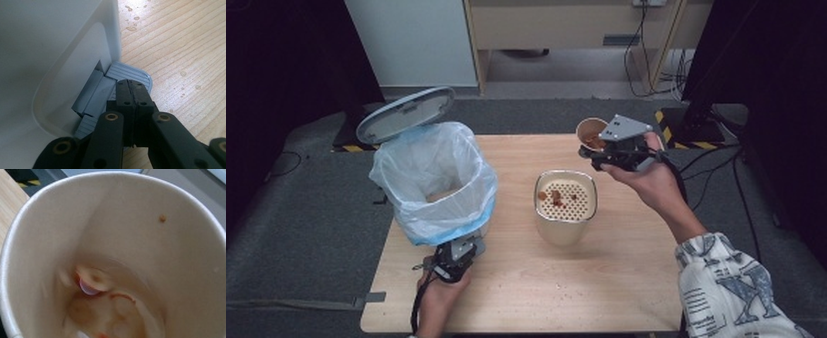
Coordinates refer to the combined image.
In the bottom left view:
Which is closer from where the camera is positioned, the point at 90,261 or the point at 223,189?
the point at 90,261

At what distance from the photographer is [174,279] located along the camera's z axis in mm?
113

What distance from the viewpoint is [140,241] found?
0.406 ft

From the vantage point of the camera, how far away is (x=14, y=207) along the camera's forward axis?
0.489 meters

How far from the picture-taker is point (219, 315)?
8.0cm

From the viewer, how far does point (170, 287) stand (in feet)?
0.382

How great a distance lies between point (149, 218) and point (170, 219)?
0.47 inches

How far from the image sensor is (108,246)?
132 millimetres

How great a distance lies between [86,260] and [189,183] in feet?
4.388

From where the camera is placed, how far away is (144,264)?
13.0 cm

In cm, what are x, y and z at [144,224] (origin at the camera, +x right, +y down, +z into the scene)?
(1.4, -1.4, 11.6)

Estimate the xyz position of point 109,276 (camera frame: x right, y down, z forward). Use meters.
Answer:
(-0.002, 0.013, 0.143)

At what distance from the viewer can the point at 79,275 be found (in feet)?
0.439

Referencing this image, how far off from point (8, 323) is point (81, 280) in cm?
7.3

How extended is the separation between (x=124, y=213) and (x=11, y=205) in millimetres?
440

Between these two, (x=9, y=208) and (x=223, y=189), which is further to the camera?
(x=223, y=189)

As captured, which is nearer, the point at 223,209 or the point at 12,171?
the point at 223,209

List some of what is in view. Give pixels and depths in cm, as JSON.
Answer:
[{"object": "paper cup", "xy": [118, 274], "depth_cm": 14.1}]
